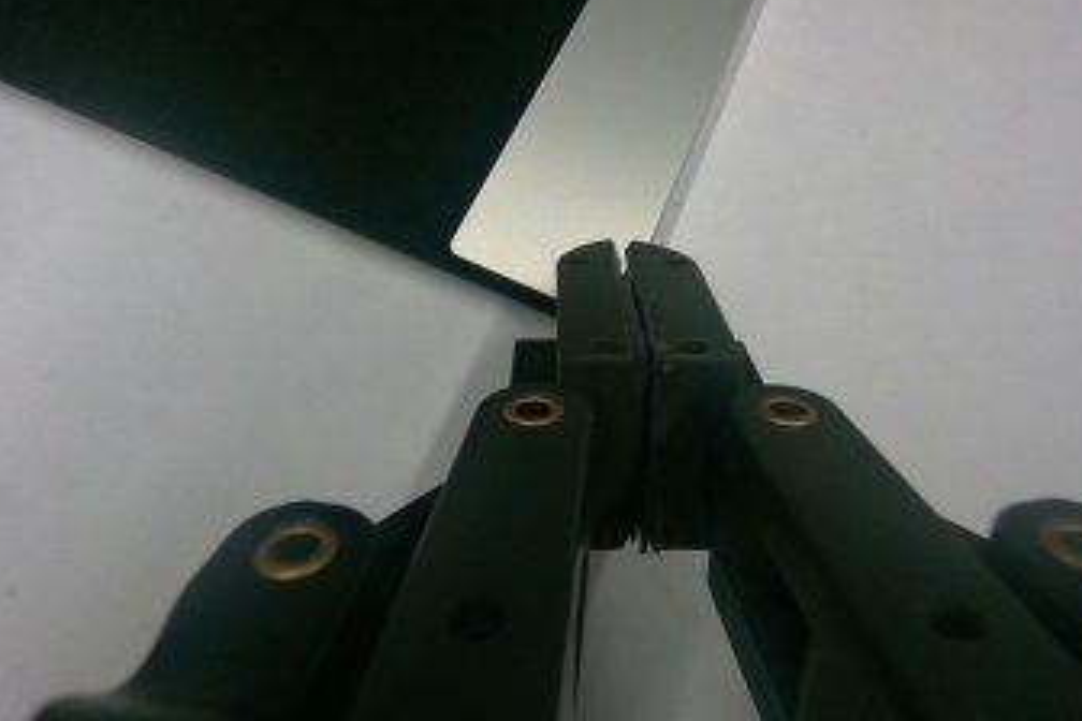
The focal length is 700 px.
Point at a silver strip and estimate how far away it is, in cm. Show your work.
Pixel: (597, 162)
Edge pixels: (552, 64), (700, 149)
Span in pixels = sqrt((700 - 552)^2 + (149 - 64)^2) = 171 px
Physical span ≈ 3.3 cm
Distance from the camera = focal length * physical span / span in pixels = 700 * 3.3 / 171 = 13.5 cm
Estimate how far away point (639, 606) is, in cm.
9.7
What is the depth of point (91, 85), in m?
0.117
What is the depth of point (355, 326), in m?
0.108
